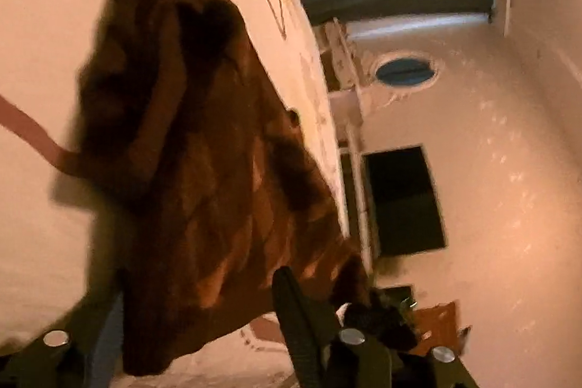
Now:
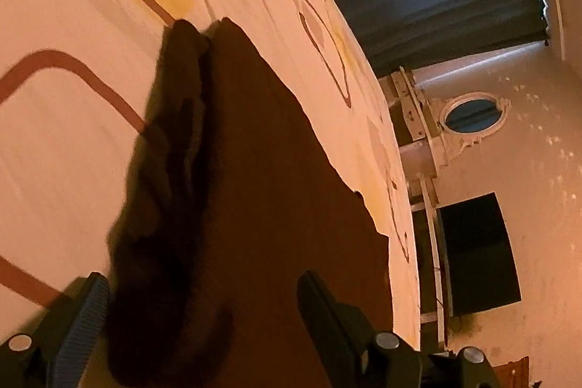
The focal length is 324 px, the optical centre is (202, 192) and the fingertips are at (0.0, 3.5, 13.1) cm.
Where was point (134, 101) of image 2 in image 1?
out of view
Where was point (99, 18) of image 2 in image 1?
out of view
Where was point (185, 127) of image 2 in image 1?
out of view
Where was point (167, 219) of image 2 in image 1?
[133, 64]
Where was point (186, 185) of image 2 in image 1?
[150, 39]
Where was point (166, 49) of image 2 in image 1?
out of view
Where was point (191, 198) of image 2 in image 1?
[154, 51]
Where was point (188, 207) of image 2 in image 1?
[151, 58]
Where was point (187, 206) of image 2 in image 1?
[150, 57]
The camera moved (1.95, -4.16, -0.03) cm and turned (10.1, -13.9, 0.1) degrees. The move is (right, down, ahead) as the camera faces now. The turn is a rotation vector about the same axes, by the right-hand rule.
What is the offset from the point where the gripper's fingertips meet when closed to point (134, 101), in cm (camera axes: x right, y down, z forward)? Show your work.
In image 1: out of view, so can't triangulate
Depth by eye ≈ 15.4 cm
Right of the camera ≈ -3.4 cm
Down from the camera ≈ -4.5 cm
Offset = (right, down, depth) - fingertips = (-3.4, -4.5, 15.4) - (0.0, 3.5, 13.1) = (-3.4, -8.0, 2.3) cm
Between the fingers? no
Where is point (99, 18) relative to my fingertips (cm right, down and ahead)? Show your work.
In image 1: out of view, so can't triangulate
Depth by eye ≈ 14.9 cm
Right of the camera ≈ -5.5 cm
Down from the camera ≈ -9.3 cm
Offset = (right, down, depth) - fingertips = (-5.5, -9.3, 14.9) - (0.0, 3.5, 13.1) = (-5.5, -12.8, 1.8) cm
Between the fingers? no
